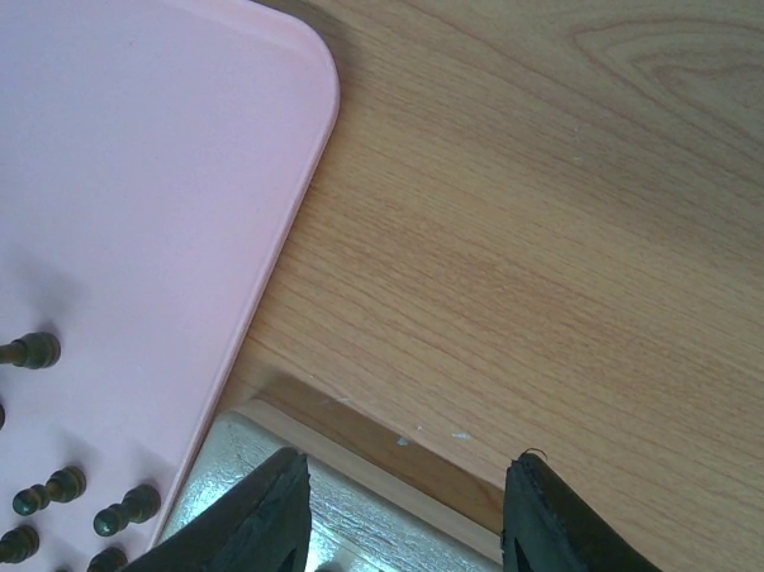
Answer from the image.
Prompt: For the next grasp on the dark pawn at [20, 543], shift left or shift right?
Response: Left

Prompt: how far sideways is the pink tray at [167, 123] from the tool tip
Response: Left by 11.2 centimeters

Prompt: How far does the arm still need to advance before the fingertips are even with the pink tray?
Response: About 16.3 centimeters

Prompt: how far do I still have to push forward to be even with the dark pawn at [20, 543]
Response: About 8.6 centimeters

Prompt: In the hand cam, gripper up or down to aim squarely at the dark pawn at [20, 543]?
Response: Down

